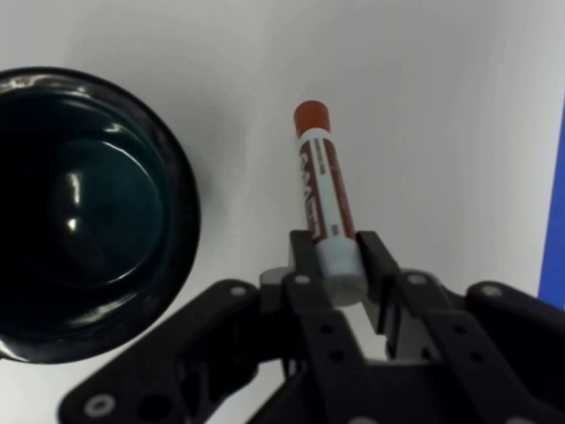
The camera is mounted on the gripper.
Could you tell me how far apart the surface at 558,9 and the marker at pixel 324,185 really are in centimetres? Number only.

25.8

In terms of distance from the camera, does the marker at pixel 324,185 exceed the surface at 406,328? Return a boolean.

true

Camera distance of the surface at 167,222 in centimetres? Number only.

17.0

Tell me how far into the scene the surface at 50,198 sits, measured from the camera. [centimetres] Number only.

22.4

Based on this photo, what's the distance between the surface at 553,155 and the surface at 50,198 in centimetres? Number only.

32.2

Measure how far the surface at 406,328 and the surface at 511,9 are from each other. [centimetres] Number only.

28.3

